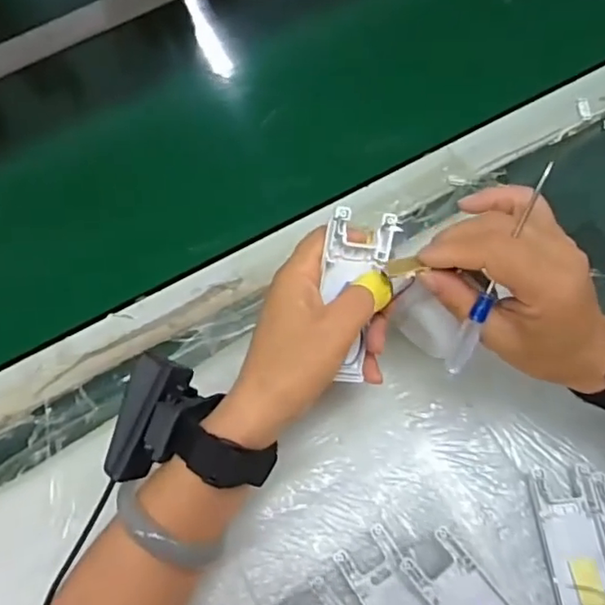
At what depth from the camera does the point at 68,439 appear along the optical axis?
44.7cm

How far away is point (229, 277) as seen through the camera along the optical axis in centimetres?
48.7

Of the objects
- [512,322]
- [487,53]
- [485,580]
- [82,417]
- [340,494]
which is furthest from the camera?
[487,53]

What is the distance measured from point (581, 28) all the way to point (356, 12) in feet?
0.83

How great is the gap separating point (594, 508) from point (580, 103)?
337 millimetres

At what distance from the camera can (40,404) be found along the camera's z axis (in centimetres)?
45.5

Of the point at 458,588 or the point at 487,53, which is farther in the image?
the point at 487,53

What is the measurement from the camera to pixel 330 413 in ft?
1.40

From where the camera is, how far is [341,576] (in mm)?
392

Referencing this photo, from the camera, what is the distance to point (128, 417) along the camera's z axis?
0.34m

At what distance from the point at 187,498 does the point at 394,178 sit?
0.32 metres

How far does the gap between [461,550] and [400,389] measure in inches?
4.36

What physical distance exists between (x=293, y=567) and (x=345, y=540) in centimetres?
4.0

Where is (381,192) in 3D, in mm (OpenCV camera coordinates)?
(69, -95, 508)

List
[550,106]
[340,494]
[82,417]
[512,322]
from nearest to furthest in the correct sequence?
[512,322] → [340,494] → [82,417] → [550,106]

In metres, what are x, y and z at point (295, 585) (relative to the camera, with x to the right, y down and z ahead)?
(-0.005, 0.188, 0.393)

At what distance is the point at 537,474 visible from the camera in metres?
0.40

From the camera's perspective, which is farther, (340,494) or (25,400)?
(25,400)

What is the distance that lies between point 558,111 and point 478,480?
0.33 m

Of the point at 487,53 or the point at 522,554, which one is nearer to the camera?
the point at 522,554

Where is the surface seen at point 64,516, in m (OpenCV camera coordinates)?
(-0.170, 0.153, 0.423)

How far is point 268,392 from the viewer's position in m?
0.32

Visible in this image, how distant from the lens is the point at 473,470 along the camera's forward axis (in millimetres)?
407
